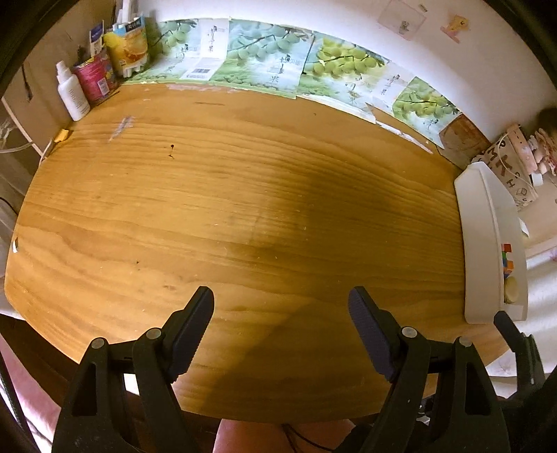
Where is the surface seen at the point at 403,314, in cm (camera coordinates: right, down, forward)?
(15.9, 10.3, 22.4)

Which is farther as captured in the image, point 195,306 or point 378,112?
point 378,112

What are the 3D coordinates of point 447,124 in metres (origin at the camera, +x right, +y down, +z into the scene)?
(0.408, -0.262, 0.347)

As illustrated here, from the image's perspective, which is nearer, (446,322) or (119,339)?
(119,339)

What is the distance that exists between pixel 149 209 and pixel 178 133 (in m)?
0.115

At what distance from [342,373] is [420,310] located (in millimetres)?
139

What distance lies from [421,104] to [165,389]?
0.560 metres

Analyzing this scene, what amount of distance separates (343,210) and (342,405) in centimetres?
23.3

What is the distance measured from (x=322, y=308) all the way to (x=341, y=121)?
0.284 m

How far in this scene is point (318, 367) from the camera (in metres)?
0.187

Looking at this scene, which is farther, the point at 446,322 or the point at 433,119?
the point at 433,119

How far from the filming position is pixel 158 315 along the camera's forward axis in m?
0.173

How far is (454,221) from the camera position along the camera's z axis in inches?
11.85

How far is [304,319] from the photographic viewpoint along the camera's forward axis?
0.201 meters

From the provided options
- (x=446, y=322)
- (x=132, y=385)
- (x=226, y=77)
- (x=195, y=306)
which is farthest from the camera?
(x=226, y=77)

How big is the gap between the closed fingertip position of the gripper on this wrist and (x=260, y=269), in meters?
0.081

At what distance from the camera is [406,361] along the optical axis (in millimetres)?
55

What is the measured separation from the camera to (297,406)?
0.169 m

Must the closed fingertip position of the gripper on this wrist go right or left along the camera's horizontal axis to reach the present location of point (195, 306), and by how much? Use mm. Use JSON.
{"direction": "left", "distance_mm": 38}

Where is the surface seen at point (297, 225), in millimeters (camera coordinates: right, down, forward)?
(20, -8, 232)

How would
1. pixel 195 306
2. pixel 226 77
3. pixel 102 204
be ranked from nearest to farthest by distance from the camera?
pixel 195 306 → pixel 102 204 → pixel 226 77

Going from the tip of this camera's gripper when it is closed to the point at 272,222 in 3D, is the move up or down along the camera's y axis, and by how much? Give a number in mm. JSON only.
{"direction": "up", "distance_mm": 46}

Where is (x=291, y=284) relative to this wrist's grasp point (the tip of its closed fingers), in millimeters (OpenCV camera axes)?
(13, 16, 80)

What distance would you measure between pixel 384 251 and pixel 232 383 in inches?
9.02

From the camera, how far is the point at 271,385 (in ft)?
0.567

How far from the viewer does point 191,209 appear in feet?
0.701

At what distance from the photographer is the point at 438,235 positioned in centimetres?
27.9
